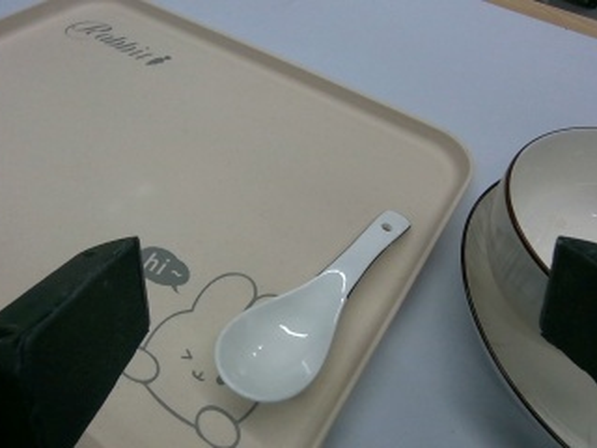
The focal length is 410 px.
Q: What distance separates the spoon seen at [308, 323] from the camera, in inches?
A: About 7.3 inches from the camera.
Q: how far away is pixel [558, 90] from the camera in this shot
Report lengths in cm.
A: About 32.4 centimeters.
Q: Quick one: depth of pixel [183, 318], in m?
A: The depth is 0.195 meters.
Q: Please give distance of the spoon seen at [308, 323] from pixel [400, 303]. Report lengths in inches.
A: 1.8 inches or so.
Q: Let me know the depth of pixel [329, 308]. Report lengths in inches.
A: 7.5 inches.
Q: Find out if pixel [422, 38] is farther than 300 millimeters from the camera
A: yes
